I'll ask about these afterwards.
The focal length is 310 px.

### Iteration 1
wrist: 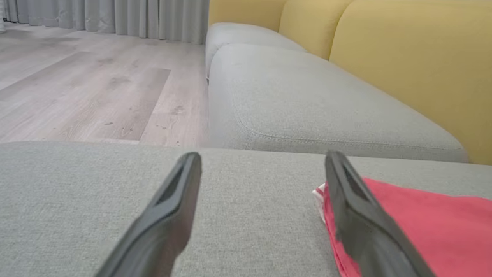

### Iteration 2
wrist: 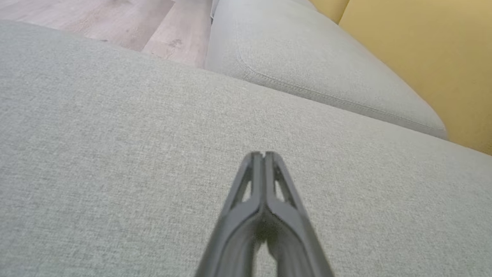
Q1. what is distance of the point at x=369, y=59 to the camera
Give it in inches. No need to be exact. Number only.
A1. 36

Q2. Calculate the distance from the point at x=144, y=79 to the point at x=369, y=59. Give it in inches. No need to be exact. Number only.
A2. 30

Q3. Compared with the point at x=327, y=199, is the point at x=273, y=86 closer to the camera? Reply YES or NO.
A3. NO

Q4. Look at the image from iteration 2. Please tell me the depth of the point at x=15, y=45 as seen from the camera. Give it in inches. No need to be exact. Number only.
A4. 13

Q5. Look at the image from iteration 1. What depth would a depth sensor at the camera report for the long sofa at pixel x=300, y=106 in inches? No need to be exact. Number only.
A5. 27

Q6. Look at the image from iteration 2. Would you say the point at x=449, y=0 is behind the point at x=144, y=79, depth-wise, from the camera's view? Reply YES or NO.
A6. YES

